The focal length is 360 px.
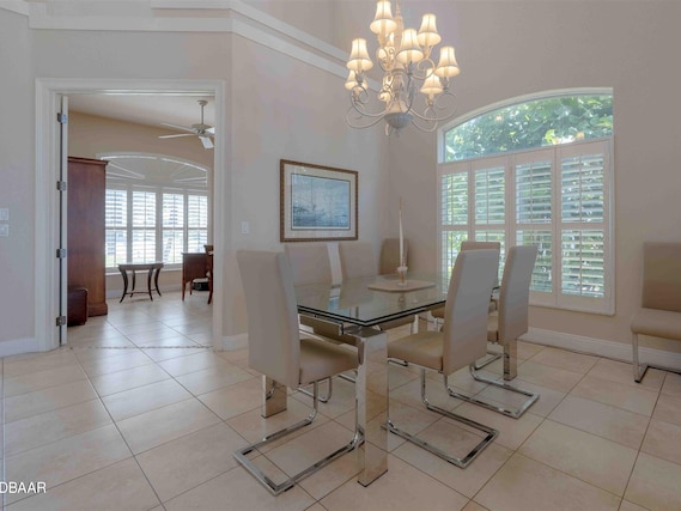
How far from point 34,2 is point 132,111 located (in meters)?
2.36

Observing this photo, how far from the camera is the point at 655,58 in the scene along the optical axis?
119 inches

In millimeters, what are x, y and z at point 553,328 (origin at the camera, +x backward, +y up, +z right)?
(-3624, -720, 2097)

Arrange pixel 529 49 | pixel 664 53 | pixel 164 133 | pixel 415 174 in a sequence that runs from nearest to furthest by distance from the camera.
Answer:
pixel 664 53 → pixel 529 49 → pixel 415 174 → pixel 164 133

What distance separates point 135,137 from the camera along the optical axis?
20.1ft

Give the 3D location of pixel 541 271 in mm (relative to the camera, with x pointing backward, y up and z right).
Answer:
(-3678, -156, 2011)

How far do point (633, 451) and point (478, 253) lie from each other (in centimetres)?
128

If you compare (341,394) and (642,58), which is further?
(642,58)

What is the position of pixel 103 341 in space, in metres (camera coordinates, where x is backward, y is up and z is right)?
(-3.62, -0.87, -2.40)

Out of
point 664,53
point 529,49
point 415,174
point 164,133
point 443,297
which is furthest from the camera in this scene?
point 164,133

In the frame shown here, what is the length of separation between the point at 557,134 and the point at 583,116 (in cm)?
25

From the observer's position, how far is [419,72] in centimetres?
439

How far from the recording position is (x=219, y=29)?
3.36 metres

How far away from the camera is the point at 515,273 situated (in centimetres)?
240

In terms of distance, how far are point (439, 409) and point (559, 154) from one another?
268 cm

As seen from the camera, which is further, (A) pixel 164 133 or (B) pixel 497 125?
(A) pixel 164 133

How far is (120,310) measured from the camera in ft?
16.7

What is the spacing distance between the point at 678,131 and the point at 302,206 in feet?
10.9

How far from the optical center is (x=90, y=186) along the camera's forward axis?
4524 millimetres

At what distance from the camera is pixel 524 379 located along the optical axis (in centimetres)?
279

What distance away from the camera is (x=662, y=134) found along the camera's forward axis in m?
3.01

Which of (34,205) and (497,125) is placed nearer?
(34,205)

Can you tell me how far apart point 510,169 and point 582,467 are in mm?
2853
